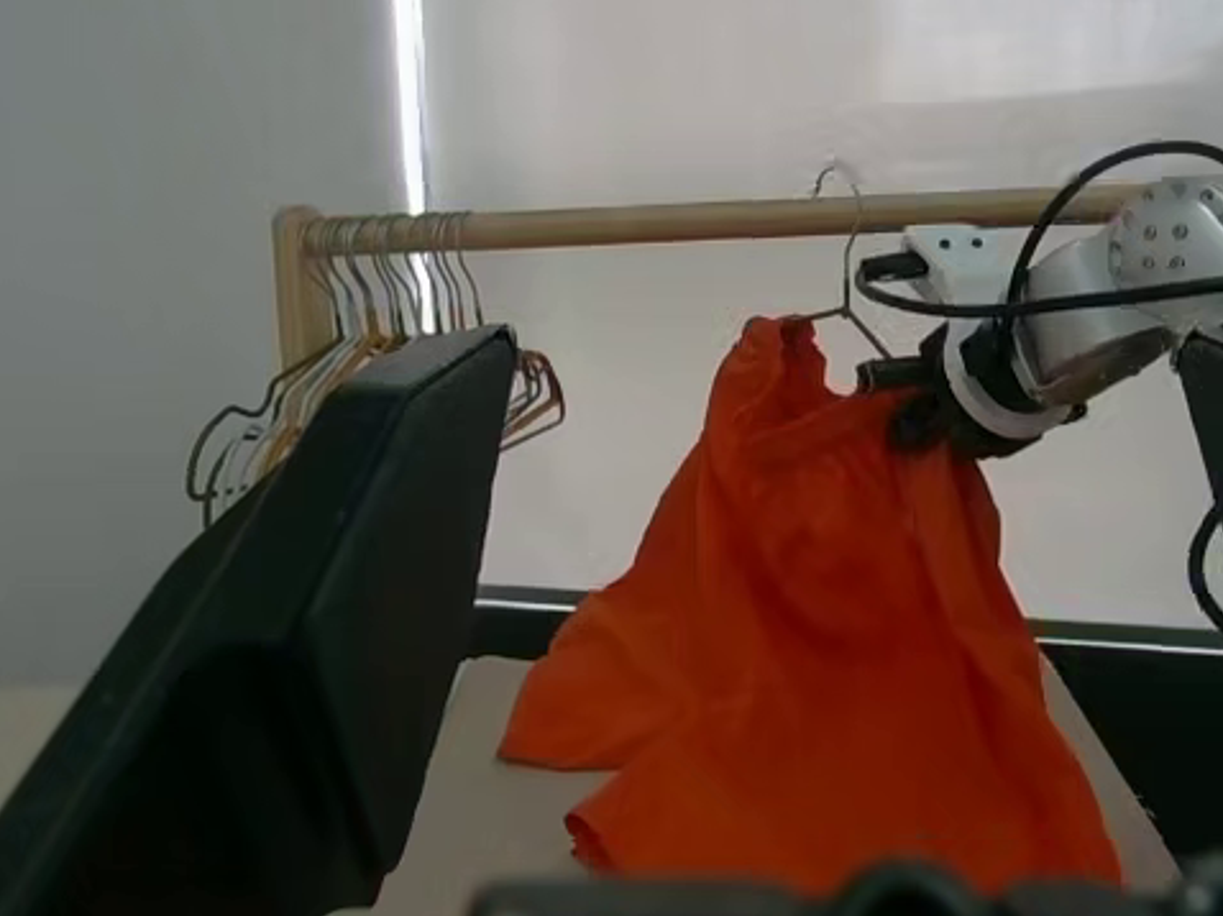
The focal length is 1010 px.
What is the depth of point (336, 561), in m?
0.063
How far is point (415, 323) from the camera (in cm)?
79.0
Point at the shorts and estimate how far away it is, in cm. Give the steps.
Pixel: (817, 666)
Endpoints: (635, 555), (1117, 854)
Apparent size = √((1117 − 635)² + (854 − 555)²) = 567 px
Real size ≈ 31.7 cm
Distance from the camera = focal length × real size / apparent size = 1010 × 31.7 / 567 = 56.5 cm
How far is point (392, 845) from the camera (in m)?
0.074
